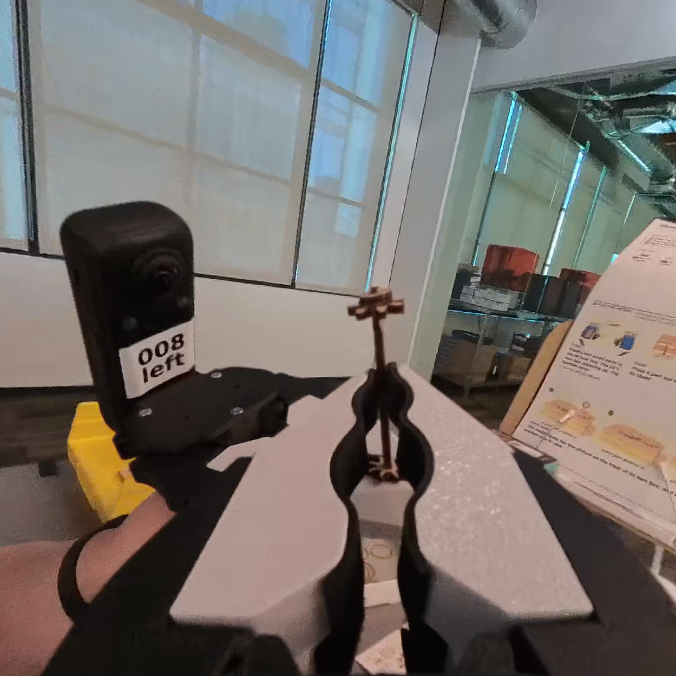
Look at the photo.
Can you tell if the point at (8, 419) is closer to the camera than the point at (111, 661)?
no
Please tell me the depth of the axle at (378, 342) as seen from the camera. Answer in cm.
13.3 centimetres
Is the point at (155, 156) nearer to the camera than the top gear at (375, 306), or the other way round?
the top gear at (375, 306)
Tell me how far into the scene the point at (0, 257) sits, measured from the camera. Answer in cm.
244.6 centimetres
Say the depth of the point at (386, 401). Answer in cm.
12.7 centimetres
